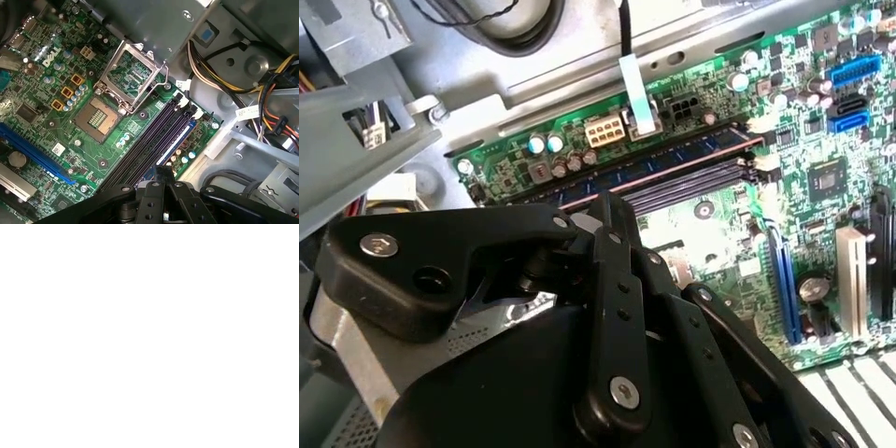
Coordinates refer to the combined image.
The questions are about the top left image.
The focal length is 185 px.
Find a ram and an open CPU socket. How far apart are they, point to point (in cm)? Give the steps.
Ram: pixel (175, 142), depth ≈ 19.4 cm
Open CPU socket: pixel (101, 119), depth ≈ 21.4 cm
Gap in the image plane ≈ 8.7 cm
Depth gap = 21.4 - 19.4 = 2.0 cm
Distance = sqrt(gap in the image plane^2 + depth gap^2) = sqrt(8.7^2 + 2.0^2) = 8.9 cm
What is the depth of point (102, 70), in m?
0.209
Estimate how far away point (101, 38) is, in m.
0.203
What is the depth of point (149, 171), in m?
0.210
